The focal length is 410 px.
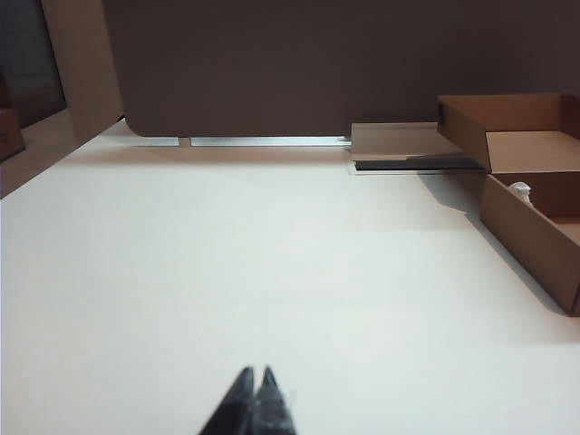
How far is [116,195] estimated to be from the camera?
588 mm

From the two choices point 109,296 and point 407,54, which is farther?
point 407,54

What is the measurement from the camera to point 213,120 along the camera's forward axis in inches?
29.81

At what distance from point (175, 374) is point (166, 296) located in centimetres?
9.7

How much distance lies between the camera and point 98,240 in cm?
47.7

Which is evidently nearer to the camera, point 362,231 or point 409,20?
point 362,231

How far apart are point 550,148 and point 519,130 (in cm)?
8.2

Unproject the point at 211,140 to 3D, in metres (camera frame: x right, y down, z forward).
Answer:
(-0.167, -0.151, 0.799)

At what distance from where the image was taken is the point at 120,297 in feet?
1.26

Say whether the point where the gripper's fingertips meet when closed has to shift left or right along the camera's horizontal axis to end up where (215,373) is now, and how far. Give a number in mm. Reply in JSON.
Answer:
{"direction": "left", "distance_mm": 51}

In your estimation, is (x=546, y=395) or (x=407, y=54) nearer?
(x=546, y=395)

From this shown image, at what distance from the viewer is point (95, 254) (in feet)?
1.48

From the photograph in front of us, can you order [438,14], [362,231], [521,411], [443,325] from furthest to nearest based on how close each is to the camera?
[438,14], [362,231], [443,325], [521,411]

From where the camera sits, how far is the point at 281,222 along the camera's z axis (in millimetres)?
513

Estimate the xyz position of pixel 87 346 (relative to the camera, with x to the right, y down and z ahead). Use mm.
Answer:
(-167, 102, 329)

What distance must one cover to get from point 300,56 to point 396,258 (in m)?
0.42

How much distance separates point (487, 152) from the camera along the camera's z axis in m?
0.49

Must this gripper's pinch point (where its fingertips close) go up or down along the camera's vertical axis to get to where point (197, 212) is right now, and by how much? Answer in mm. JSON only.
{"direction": "up", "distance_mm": 46}

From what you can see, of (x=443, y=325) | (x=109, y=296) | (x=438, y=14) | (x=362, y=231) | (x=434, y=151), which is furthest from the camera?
(x=434, y=151)

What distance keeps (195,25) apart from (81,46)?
1.02 m

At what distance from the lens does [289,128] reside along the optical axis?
759 mm

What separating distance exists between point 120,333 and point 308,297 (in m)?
0.16

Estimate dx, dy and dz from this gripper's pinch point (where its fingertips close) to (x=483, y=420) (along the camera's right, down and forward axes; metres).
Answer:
(0.129, 0.093, 0.172)

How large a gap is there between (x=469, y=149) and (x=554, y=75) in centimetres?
29.7

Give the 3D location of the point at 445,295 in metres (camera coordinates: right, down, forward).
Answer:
(0.137, 0.072, 0.382)

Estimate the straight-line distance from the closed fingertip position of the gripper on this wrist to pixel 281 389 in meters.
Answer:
0.21

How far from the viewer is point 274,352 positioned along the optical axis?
321 mm
